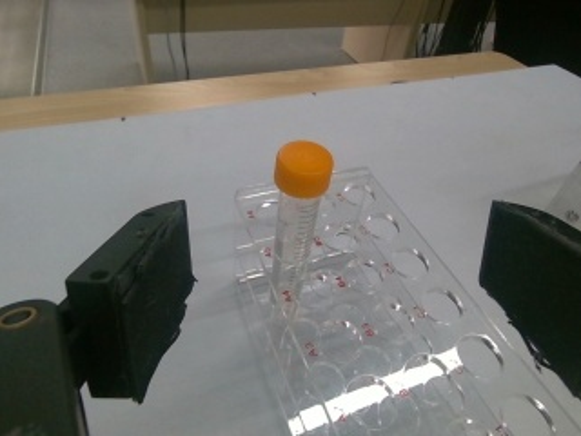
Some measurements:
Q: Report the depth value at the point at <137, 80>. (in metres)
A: Approx. 1.856 metres.
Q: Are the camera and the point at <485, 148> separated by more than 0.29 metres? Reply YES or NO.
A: YES.
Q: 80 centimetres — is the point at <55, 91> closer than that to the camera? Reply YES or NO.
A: NO.
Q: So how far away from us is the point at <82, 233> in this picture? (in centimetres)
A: Approx. 26.4 centimetres.
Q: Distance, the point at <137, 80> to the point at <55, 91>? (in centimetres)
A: Approx. 34.6 centimetres.
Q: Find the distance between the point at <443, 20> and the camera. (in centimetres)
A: Approx. 169.9 centimetres.
